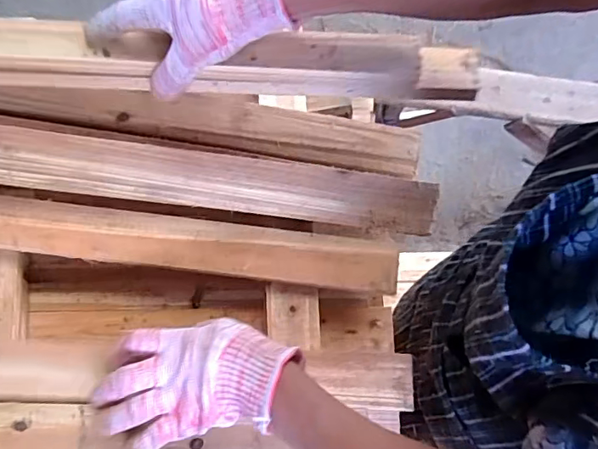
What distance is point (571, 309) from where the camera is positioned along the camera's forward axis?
0.285 m

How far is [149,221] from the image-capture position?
1.684 ft

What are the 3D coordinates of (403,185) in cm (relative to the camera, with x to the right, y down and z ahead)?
(10.0, -3.5, 51.3)

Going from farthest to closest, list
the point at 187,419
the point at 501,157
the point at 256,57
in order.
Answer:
the point at 501,157 > the point at 256,57 > the point at 187,419

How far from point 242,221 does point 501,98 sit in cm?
132.9

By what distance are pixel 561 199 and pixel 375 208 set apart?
10.22 inches

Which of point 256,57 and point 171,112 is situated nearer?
point 256,57

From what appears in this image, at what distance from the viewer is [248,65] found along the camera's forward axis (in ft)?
1.540

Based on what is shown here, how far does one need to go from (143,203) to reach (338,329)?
24.0 centimetres

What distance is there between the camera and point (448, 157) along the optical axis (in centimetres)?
200.9

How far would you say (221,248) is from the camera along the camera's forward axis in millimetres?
508

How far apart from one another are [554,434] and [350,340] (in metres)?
0.282

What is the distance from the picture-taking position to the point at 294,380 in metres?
0.392

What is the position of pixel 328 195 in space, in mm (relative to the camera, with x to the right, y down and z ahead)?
(27, -26, 514)

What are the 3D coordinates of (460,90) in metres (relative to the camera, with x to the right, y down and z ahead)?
(0.141, -0.115, 0.480)

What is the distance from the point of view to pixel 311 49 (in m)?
0.481

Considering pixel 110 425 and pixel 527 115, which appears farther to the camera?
pixel 527 115

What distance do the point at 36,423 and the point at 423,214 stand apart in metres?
0.413

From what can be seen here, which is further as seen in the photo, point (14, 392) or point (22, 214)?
point (22, 214)

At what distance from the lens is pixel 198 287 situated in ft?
1.771

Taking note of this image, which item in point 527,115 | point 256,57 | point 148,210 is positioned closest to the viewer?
point 256,57

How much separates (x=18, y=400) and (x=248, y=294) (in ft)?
0.787

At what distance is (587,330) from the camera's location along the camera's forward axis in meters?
0.263
